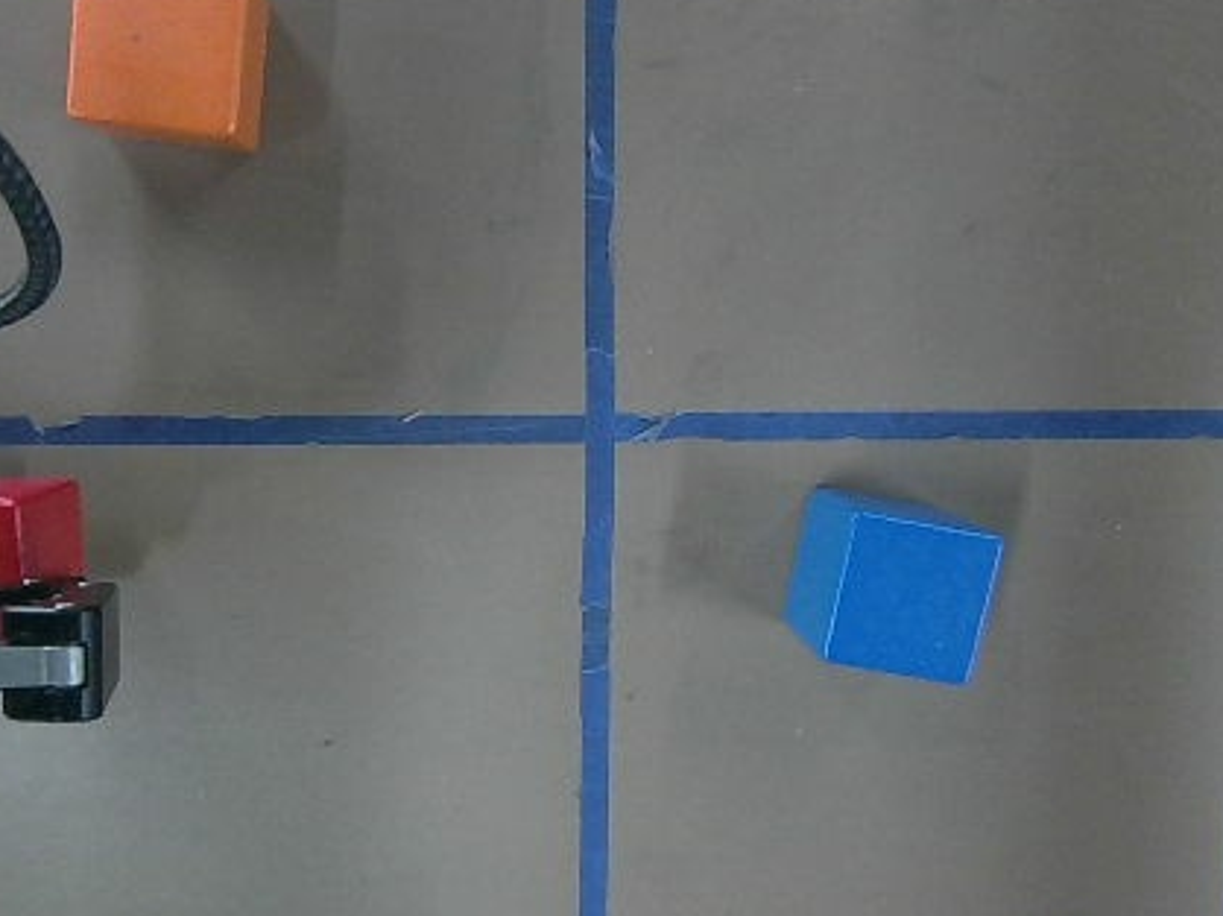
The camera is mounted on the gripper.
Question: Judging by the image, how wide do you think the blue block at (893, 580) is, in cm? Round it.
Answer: Somewhere near 6 cm.

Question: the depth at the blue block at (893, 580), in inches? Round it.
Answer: Roughly 17 in from the viewpoint.

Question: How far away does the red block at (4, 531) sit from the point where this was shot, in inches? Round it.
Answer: Roughly 15 in from the viewpoint.

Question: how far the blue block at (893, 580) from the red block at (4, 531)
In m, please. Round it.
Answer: Approximately 0.27 m.

